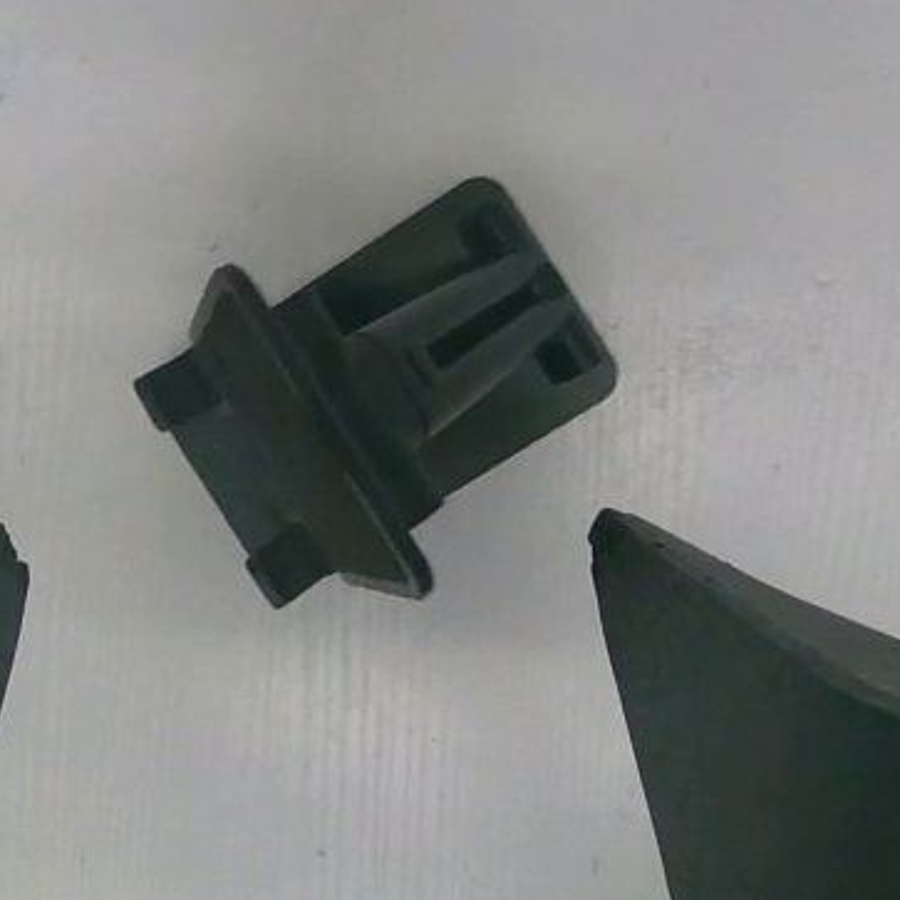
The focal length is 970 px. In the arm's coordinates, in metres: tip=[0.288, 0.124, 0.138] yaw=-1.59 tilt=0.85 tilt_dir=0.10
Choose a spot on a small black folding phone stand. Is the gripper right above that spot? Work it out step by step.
Small black folding phone stand: at (338, 410)
Where the gripper would land: (329, 513)
Offset right in the picture ≈ 0.002 m
Offset up in the picture ≈ 0.019 m
Picture right, in the arm's axes = (cos(yaw), sin(yaw)) = (cos(-1.59), sin(-1.59)) = (-0.019, -1.000)
Picture up, in the arm's axes = (-sin(yaw), cos(yaw)) = (1.000, -0.019)
Move = offset right × picture right + offset up × picture up = 0.002 × (-0.019, -1.000) + 0.019 × (1.000, -0.019) = (0.019, -0.002) m
Goal = tip + move = (0.288, 0.124) + (0.019, -0.002) = (0.307, 0.122) m
Distance to move = √(0.019² + (-0.002)²) = 0.019 m
Lined up (within 0.02 m)? 0.019 < 0.02, so yes
